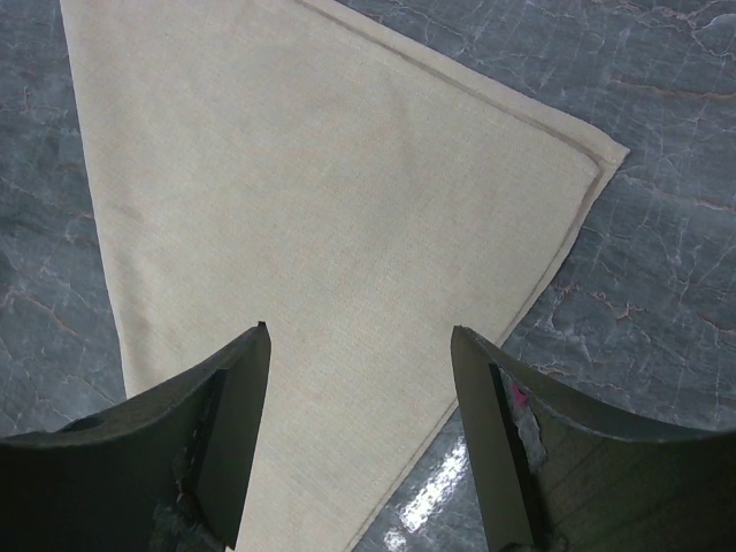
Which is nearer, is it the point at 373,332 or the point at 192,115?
the point at 373,332

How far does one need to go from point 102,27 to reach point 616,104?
357 mm

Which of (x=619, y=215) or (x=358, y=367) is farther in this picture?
(x=358, y=367)

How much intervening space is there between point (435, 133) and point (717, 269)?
16.5 centimetres

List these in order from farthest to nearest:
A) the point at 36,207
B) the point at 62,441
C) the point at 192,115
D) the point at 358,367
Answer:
the point at 36,207, the point at 192,115, the point at 358,367, the point at 62,441

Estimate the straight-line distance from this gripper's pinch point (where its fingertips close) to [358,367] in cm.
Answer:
13.9

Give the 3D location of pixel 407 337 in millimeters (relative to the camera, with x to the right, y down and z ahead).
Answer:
(25, 37, 273)

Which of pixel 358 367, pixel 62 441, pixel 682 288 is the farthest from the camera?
pixel 358 367

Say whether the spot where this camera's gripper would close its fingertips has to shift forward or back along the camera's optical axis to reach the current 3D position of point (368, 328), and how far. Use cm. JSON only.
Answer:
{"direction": "forward", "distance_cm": 13.1}

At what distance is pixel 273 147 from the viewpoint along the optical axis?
0.970ft

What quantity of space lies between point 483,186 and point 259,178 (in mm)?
145

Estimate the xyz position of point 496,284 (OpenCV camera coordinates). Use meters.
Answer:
(0.074, 0.004, 0.257)

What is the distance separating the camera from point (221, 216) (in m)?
0.309

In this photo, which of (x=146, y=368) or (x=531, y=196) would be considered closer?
(x=531, y=196)

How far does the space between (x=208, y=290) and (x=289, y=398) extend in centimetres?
9.3

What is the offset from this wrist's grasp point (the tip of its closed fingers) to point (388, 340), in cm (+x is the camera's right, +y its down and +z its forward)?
(1.6, 1.9, 12.8)

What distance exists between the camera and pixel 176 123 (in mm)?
317

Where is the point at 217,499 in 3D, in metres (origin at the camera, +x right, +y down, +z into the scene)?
(-0.033, 0.049, 0.098)

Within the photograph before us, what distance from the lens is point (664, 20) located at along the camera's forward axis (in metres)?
0.232

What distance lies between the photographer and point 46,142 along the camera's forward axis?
35.6cm

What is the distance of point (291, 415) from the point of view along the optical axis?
29.7 cm

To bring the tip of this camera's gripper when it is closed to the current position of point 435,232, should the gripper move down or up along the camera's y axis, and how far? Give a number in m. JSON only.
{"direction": "up", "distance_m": 0.047}

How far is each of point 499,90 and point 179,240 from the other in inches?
9.14

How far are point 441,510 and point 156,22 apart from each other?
1.252ft

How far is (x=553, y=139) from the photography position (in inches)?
9.70

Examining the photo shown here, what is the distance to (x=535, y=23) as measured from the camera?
0.819ft

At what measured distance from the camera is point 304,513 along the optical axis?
0.295 m
